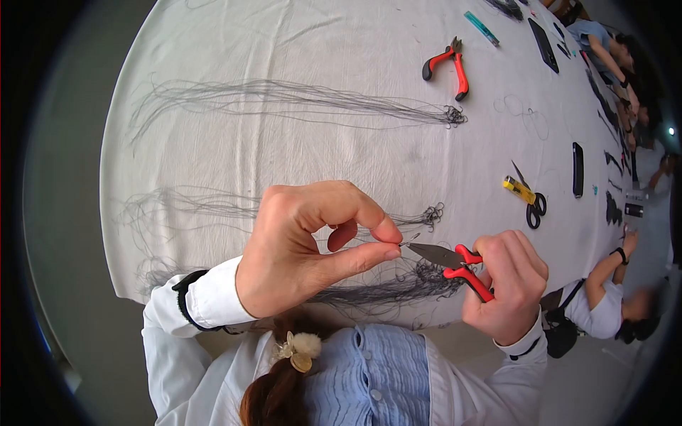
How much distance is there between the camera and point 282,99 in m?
0.214

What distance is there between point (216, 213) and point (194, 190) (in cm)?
4.2

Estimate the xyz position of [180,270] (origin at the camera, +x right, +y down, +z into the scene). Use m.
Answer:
(-0.235, 0.074, 0.216)

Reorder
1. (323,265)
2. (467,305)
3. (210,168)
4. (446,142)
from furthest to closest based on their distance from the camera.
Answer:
1. (446,142)
2. (210,168)
3. (467,305)
4. (323,265)

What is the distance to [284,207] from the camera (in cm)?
10.6

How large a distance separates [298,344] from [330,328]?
10.2 cm

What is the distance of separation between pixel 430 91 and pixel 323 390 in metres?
0.346

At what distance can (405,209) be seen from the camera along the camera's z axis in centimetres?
25.7

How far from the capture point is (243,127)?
0.212 metres

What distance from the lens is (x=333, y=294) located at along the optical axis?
256mm

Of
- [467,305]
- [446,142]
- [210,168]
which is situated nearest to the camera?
[467,305]

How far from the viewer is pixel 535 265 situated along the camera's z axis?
0.125m

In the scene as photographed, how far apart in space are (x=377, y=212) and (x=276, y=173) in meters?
0.148

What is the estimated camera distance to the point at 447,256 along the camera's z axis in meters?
0.138

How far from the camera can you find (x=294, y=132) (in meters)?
0.223

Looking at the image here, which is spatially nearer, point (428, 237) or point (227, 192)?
point (227, 192)

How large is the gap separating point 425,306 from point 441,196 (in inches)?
6.16

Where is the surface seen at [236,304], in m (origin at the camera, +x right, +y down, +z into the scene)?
(-0.078, 0.058, 0.118)

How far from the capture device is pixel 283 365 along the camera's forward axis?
0.461 ft

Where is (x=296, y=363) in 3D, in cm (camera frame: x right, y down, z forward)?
(-5.0, 12.6, 14.9)

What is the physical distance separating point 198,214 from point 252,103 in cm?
14.8

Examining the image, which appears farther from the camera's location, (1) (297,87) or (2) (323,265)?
(1) (297,87)
